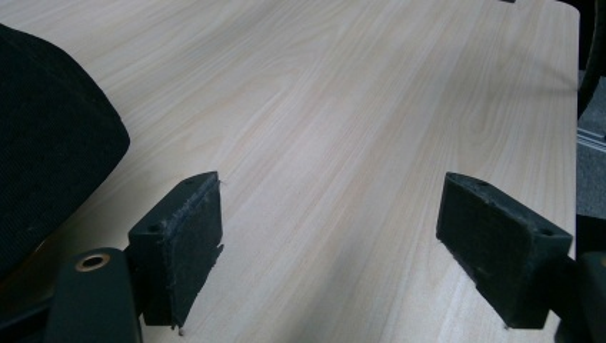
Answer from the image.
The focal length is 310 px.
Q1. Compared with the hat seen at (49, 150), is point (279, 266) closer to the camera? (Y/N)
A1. N

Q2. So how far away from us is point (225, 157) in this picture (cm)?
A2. 22.0 cm

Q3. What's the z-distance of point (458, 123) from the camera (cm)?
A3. 24.9 cm

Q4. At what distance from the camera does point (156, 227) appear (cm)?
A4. 6.7 cm

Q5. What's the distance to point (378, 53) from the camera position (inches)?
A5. 12.1 in

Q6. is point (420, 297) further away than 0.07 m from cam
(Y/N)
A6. Y

